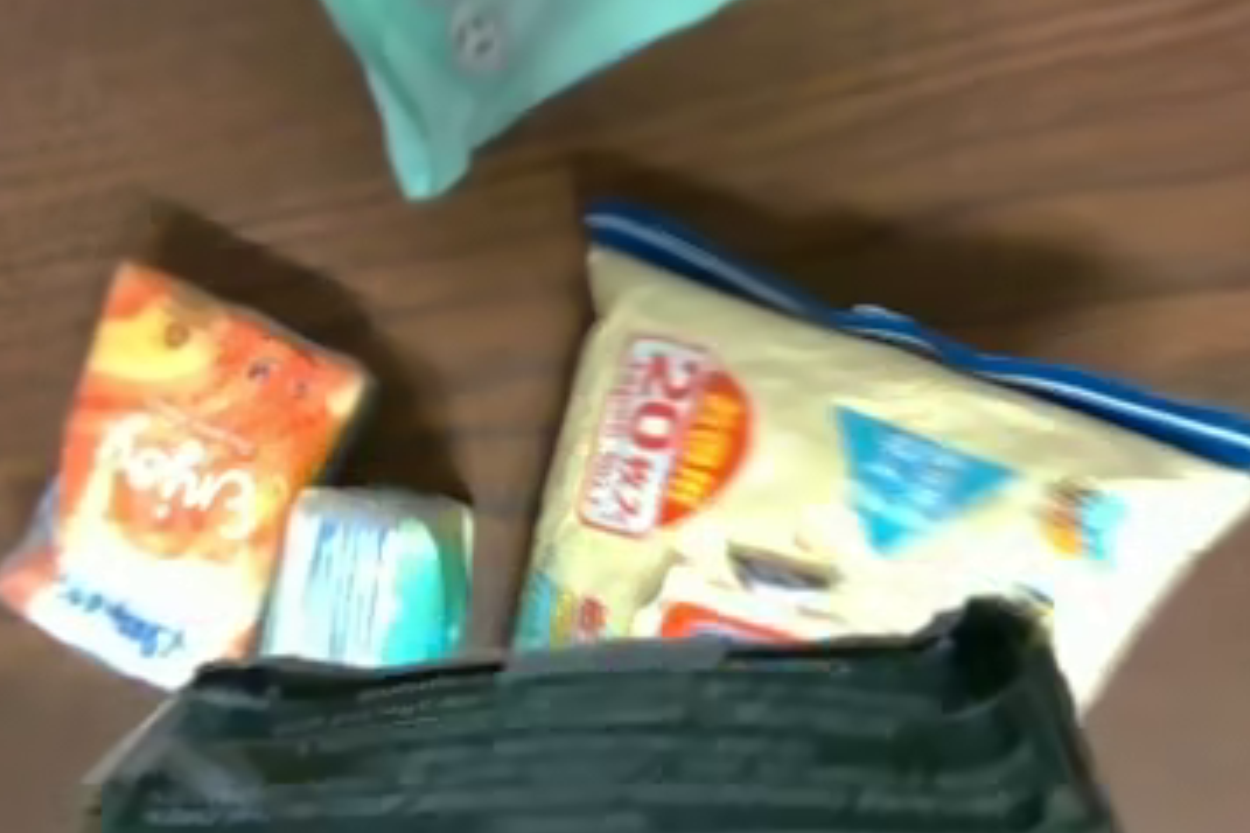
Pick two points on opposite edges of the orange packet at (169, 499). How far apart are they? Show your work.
Physical size ≈ 7.2 cm
Endpoints: (101, 658), (249, 314)
Size in the image = √((249 − 101)² + (658 − 314)²) = 374 px
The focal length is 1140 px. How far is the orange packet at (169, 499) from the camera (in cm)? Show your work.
Distance from the camera = focal length × physical size / size in the image = 1140 × 7.2 / 374 = 21.9 cm
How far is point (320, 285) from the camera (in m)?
0.242
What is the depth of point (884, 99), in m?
0.243
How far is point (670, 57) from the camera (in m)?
0.241
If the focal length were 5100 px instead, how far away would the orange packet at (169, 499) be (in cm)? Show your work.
Distance from the camera = focal length × physical size / size in the image = 5100 × 7.2 / 374 = 98.2 cm
